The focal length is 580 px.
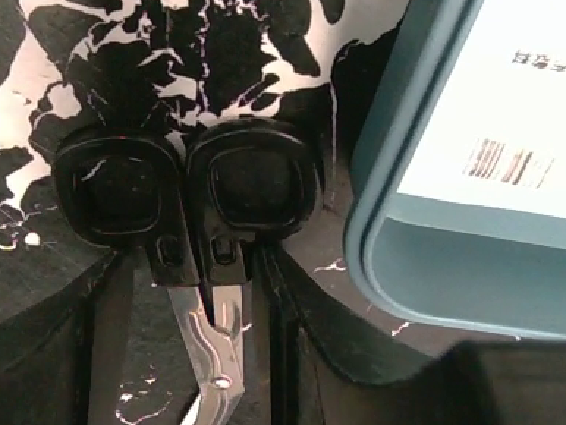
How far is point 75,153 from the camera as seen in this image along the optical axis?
0.408ft

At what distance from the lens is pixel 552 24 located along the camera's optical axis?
0.366 ft

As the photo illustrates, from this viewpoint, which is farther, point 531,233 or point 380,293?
point 531,233

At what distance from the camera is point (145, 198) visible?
136 millimetres

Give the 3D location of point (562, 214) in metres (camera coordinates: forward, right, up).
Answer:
(0.139, 0.064, 0.000)

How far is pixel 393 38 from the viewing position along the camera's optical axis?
114 mm

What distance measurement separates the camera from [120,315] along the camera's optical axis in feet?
0.42

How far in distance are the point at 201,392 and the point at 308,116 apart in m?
0.10

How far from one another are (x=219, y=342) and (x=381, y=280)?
6.7cm

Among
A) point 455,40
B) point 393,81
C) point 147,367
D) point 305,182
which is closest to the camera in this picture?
point 455,40

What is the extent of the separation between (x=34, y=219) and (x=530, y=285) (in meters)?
0.12

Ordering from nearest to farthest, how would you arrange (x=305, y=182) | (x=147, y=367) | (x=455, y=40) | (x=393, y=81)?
(x=455, y=40), (x=393, y=81), (x=305, y=182), (x=147, y=367)

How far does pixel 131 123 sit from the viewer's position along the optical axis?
0.404ft

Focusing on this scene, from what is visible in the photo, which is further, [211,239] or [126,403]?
[126,403]

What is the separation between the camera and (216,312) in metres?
0.16

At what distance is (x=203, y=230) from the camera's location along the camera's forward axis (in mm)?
141

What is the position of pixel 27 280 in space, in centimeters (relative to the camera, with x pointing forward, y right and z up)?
(15.3, -7.0, -1.9)

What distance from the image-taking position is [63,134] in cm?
12.4

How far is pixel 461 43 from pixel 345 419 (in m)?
0.06

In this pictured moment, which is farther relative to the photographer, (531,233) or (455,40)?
(531,233)

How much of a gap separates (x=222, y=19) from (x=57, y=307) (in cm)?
6.1

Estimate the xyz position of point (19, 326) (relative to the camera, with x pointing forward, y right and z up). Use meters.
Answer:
(0.087, -0.041, -0.018)
